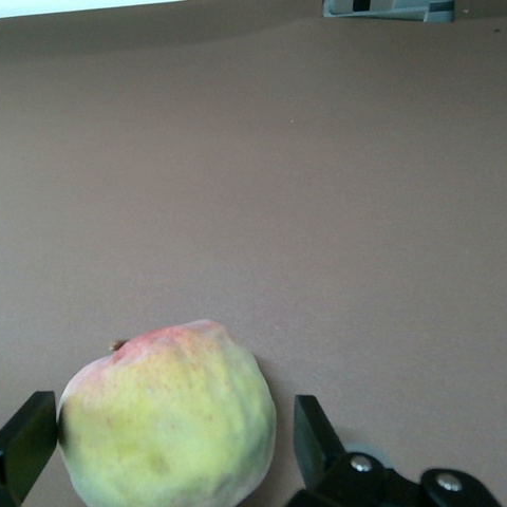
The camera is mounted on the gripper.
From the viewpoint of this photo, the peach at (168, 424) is 5.0 inches away.
